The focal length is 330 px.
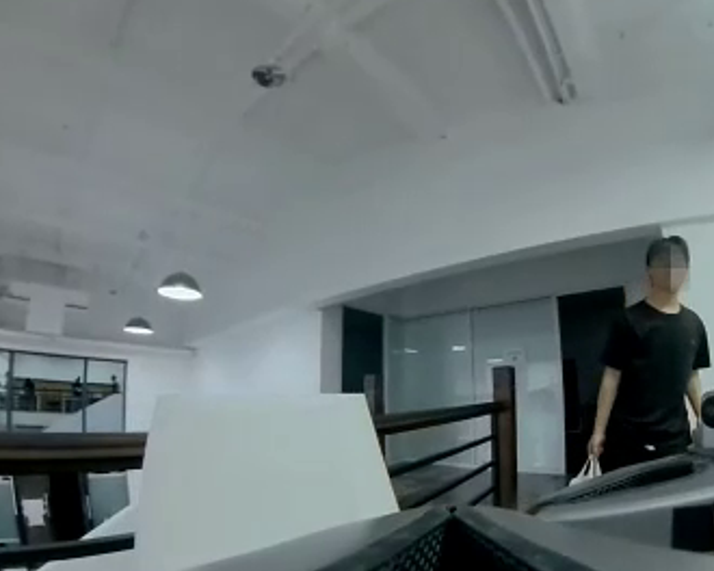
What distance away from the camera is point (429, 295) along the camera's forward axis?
4467 mm

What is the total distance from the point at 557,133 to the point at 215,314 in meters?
5.595

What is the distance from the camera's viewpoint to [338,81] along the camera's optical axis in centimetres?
273.1

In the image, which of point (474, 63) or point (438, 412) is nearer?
point (438, 412)

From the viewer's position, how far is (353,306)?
4679 mm

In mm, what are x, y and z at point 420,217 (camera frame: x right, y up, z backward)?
(565, 639, -3001)

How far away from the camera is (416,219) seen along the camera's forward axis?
3038 millimetres

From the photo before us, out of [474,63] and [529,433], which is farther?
[529,433]

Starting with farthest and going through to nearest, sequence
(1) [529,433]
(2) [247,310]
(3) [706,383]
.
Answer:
1. (2) [247,310]
2. (1) [529,433]
3. (3) [706,383]

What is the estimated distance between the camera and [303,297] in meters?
4.033

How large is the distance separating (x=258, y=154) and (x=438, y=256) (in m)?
2.335

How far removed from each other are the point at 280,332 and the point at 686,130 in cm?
496.4

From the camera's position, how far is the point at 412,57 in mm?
2422

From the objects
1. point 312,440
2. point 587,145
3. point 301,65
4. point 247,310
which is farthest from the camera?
point 247,310

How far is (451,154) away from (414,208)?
0.614m

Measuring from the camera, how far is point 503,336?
4073 mm

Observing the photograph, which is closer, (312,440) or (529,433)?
(312,440)

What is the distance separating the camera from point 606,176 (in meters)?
1.888

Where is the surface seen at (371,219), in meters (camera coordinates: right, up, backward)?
(0.133, 0.687, -3.469)

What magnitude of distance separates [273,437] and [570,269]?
3948 millimetres

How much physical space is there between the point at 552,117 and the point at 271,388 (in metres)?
4.611

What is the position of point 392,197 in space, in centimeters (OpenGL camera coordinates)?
(33.4, 88.5, -331.3)

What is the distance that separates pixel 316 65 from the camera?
8.559 ft
